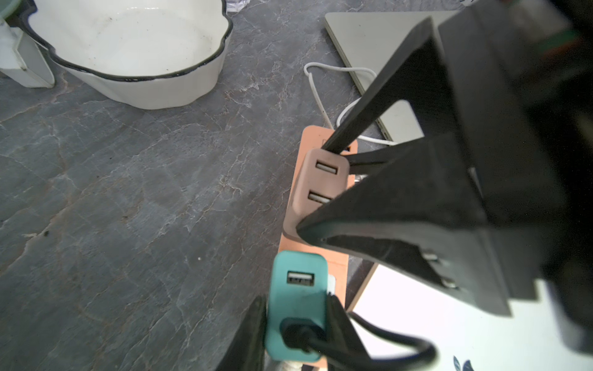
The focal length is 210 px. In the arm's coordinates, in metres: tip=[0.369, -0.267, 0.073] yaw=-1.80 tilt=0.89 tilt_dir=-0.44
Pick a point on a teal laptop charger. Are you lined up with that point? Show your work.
Teal laptop charger: pixel (298, 298)
Spot straight below the gripper: (294, 305)
Error right in the image ≈ -0.001 m
Error up in the image ≈ 0.003 m
Image right, in the arm's axes = (cos(yaw), sin(yaw)) = (cos(-1.80), sin(-1.80)) = (-0.227, -0.974)
Image up, in the arm's axes = (-sin(yaw), cos(yaw)) = (0.974, -0.227)
Move = error right × image right + error up × image up = -0.001 × (-0.227, -0.974) + 0.003 × (0.974, -0.227) = (0.003, 0.000) m
Target = tip + move = (0.369, -0.267) + (0.003, 0.000) = (0.372, -0.267) m
Length of the move = √(0.003² + 0.000²) = 0.003 m
Lined up (within 0.02 m)? 0.003 < 0.02, so yes
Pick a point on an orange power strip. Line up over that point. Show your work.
Orange power strip: pixel (335, 261)
Spot straight below the gripper: (294, 305)
Error right in the image ≈ 0.036 m
Error up in the image ≈ 0.021 m
Image right, in the arm's axes = (cos(yaw), sin(yaw)) = (cos(-1.80), sin(-1.80)) = (-0.227, -0.974)
Image up, in the arm's axes = (-sin(yaw), cos(yaw)) = (0.974, -0.227)
Move = error right × image right + error up × image up = 0.036 × (-0.227, -0.974) + 0.021 × (0.974, -0.227) = (0.012, -0.040) m
Target = tip + move = (0.369, -0.267) + (0.012, -0.040) = (0.381, -0.307) m
Length of the move = √(0.012² + (-0.040)²) = 0.042 m
Lined up already (within 0.02 m)? 0.042 ≥ 0.02, so no
